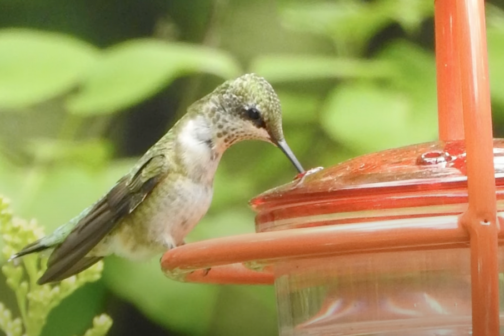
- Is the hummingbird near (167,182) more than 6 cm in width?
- no
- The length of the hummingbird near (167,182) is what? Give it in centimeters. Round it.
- 10 cm
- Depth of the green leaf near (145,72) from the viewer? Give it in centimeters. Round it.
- 48 cm
